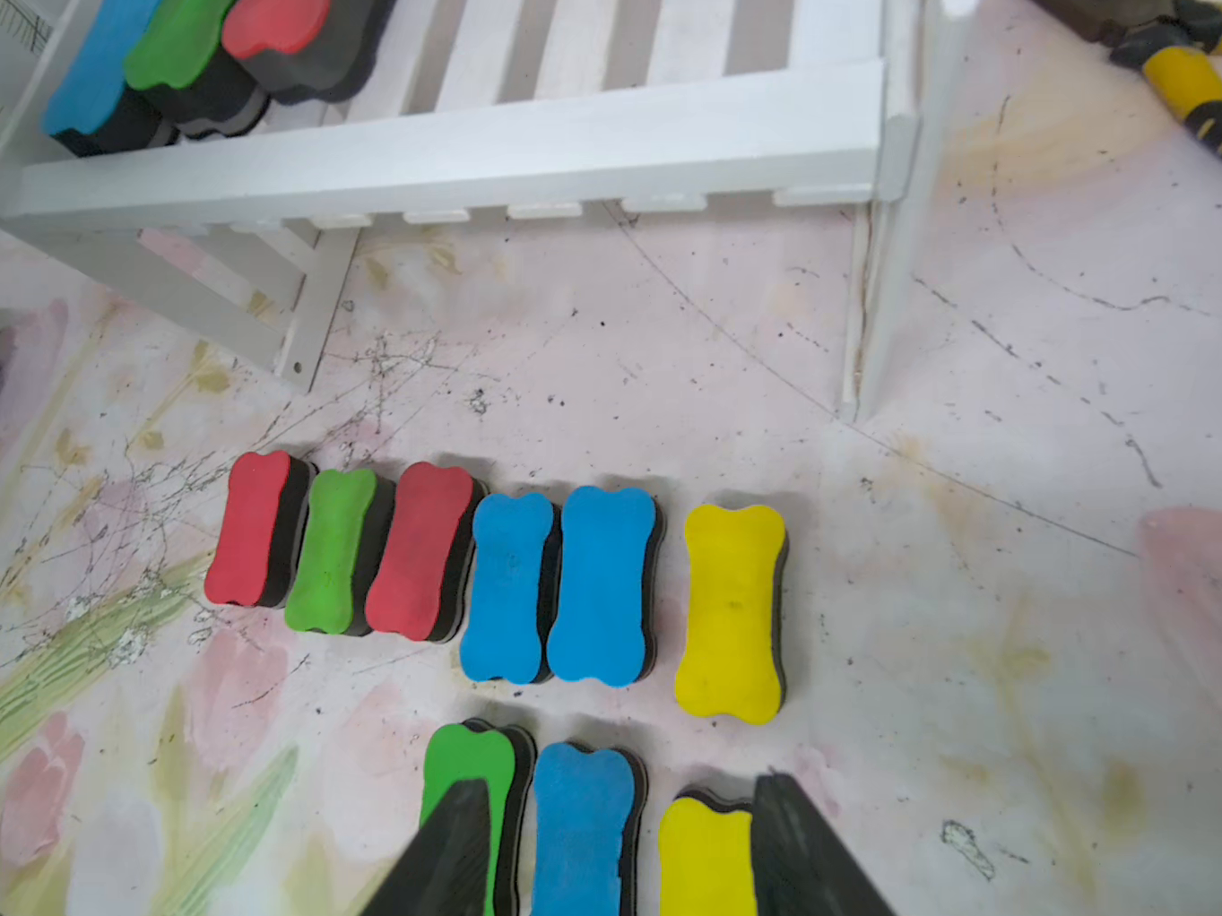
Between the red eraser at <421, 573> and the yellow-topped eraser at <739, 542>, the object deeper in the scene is the red eraser.
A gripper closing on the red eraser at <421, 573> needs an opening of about 4 centimetres.
